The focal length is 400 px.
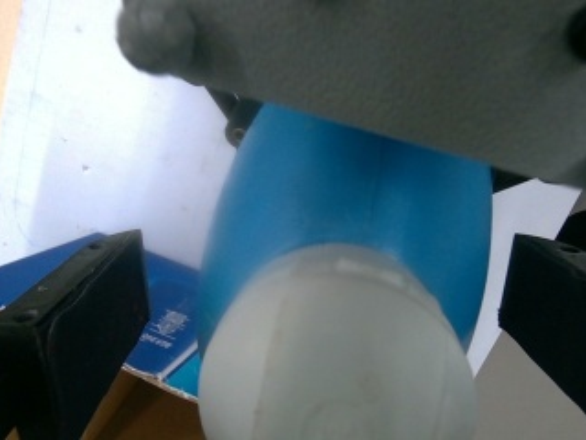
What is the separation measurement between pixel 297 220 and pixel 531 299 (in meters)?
0.06

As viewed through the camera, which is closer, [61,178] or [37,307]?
[37,307]

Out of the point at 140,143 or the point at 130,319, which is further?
the point at 140,143

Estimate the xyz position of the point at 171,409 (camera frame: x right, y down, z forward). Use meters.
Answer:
(-0.105, 0.163, 0.336)

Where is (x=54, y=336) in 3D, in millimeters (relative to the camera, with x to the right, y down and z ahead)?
(-37, 18, 60)

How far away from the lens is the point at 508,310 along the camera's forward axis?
0.10m

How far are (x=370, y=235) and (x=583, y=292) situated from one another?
0.131 feet

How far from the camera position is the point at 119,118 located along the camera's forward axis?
13.97 inches

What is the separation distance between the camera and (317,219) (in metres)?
0.08

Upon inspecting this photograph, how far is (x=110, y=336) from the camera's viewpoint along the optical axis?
0.260ft

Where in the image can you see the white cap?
[337,358]

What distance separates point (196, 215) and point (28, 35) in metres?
0.22

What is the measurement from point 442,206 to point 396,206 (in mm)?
11

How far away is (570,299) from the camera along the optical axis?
77mm

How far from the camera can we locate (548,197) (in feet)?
1.10

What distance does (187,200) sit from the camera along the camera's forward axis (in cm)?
36.5

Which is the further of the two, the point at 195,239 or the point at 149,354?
the point at 195,239

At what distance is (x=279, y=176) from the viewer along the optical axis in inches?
3.24
